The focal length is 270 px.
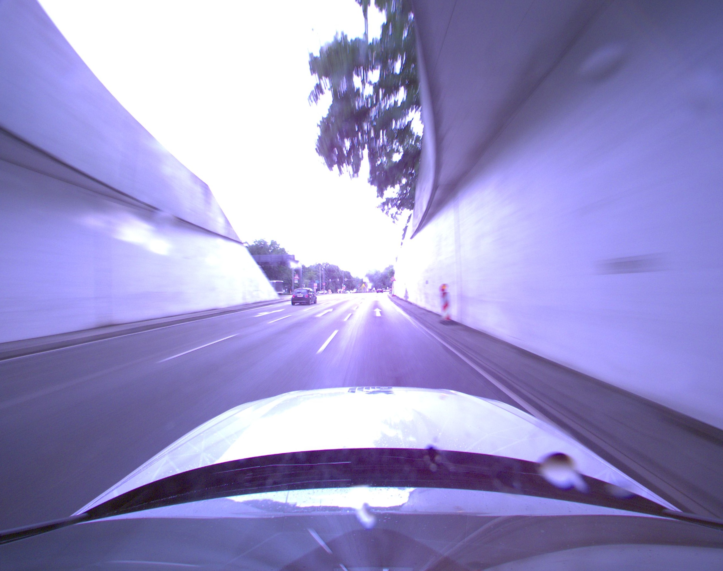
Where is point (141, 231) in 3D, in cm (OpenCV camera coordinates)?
(-965, -221, 1161)

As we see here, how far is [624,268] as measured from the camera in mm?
3439

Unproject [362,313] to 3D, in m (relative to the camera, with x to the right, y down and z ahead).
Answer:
(-0.24, 1.60, 14.97)

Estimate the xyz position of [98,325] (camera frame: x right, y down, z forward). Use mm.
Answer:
(-8951, 1366, 9034)

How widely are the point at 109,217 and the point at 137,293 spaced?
308cm

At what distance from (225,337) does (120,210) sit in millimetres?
7624

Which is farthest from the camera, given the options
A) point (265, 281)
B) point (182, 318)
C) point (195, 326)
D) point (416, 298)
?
point (265, 281)

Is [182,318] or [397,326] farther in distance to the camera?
[182,318]

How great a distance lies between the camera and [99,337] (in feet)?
25.5

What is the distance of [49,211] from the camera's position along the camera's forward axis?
27.0 feet

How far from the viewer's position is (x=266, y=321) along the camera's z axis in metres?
11.4

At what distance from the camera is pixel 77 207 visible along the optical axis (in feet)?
29.5

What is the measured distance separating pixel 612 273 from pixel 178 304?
16.5 meters

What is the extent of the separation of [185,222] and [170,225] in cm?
128

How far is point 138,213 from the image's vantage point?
11.5 meters

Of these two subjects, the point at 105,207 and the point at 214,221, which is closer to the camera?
the point at 105,207

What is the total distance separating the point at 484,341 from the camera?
6.65 metres

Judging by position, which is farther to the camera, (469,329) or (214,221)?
(214,221)

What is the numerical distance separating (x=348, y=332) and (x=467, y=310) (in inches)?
160

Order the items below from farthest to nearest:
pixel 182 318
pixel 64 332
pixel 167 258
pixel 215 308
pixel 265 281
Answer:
pixel 265 281
pixel 215 308
pixel 167 258
pixel 182 318
pixel 64 332

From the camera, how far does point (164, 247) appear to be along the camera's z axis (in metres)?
12.9

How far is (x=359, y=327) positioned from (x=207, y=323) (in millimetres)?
6094

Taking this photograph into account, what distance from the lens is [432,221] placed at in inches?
558
